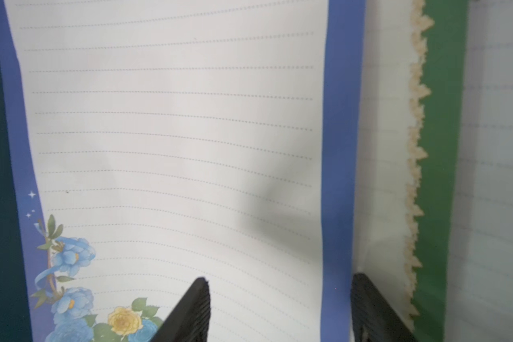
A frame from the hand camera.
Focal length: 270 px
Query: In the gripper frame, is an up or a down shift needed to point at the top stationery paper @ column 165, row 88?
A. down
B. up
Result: B. up
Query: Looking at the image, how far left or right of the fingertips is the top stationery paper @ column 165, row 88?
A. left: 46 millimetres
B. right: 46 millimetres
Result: A. left: 46 millimetres
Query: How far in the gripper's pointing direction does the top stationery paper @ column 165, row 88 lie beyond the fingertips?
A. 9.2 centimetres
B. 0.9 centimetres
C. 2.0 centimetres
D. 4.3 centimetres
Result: D. 4.3 centimetres
